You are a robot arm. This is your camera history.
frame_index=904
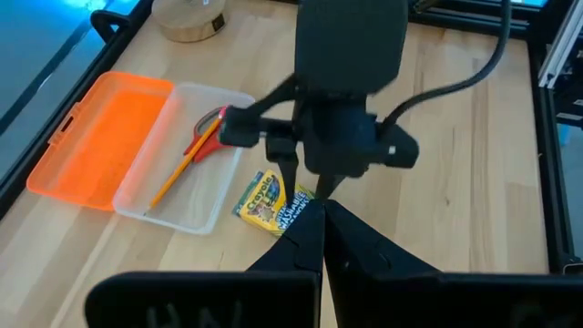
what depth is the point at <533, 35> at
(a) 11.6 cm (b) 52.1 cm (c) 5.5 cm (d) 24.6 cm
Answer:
b
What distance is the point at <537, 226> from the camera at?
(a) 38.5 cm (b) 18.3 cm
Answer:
a
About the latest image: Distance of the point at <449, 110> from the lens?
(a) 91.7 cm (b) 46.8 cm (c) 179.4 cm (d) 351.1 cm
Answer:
b
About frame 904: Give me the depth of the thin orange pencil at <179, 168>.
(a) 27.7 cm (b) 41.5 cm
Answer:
b
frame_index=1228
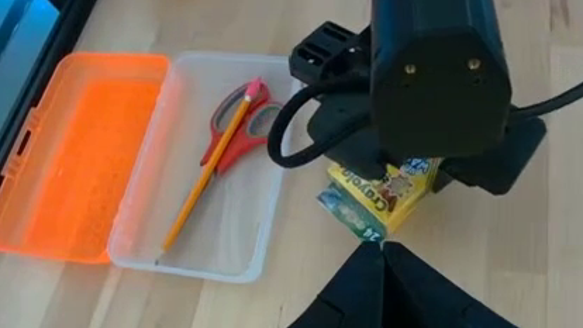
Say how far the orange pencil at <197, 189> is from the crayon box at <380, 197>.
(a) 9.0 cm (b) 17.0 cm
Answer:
b
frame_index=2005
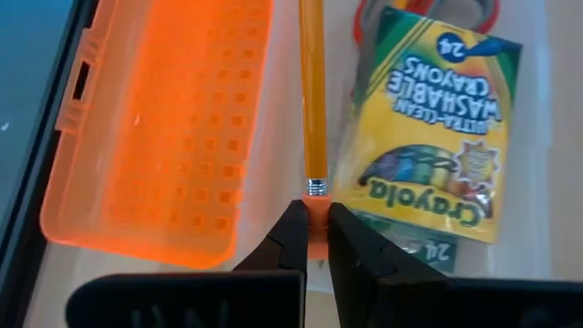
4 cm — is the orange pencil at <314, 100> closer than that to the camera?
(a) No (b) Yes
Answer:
a
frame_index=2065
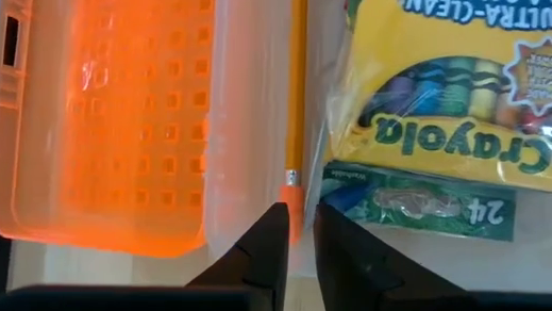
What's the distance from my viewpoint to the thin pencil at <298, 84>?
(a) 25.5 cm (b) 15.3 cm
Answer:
b
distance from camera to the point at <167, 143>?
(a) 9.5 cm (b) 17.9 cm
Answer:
b
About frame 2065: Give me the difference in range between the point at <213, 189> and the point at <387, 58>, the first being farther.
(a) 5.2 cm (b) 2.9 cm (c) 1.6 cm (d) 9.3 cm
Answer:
a
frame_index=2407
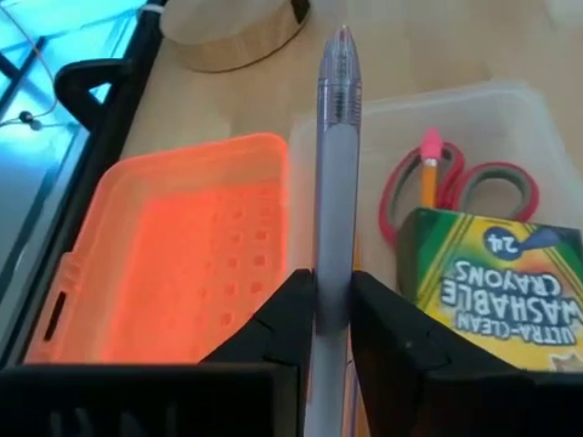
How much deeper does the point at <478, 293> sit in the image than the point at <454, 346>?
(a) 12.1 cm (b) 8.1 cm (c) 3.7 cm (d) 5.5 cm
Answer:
b
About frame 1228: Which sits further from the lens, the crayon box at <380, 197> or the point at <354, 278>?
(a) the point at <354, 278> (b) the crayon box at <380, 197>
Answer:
b
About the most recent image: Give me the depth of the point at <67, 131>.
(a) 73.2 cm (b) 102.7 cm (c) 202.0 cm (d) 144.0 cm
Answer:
c
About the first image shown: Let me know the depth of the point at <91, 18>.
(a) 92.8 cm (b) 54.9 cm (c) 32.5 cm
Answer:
b
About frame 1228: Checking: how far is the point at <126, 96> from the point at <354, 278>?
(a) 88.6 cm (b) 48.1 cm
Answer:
b
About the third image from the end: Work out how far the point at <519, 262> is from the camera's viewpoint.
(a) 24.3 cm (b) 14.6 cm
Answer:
b
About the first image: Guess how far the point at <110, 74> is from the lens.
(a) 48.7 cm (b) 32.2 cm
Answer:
a
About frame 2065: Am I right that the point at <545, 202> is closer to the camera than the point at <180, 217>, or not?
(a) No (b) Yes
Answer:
b
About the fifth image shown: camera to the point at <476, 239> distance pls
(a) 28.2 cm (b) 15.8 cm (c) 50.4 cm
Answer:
b
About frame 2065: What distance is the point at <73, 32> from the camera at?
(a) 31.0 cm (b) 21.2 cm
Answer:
b
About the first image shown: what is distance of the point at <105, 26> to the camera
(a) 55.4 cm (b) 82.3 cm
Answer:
a
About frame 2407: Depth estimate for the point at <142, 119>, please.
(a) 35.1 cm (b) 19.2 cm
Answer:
a
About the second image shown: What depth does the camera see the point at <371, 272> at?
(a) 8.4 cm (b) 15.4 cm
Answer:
a
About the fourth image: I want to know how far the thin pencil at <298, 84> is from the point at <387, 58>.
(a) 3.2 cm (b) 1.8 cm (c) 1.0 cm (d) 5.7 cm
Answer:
d
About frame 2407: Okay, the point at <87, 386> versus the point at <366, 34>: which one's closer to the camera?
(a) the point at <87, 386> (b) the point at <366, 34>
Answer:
a
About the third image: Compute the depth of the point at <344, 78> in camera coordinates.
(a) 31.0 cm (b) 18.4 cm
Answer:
b
